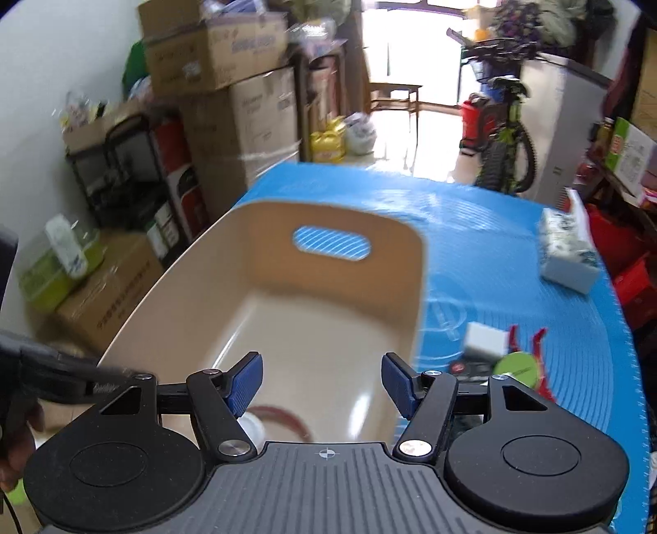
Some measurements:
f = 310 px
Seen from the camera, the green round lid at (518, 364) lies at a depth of 26cm.
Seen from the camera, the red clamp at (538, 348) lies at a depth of 29cm.
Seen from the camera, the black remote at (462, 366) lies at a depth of 28cm.
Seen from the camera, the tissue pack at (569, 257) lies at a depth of 33cm.
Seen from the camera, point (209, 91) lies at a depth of 77cm.
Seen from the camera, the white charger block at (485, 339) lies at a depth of 29cm.
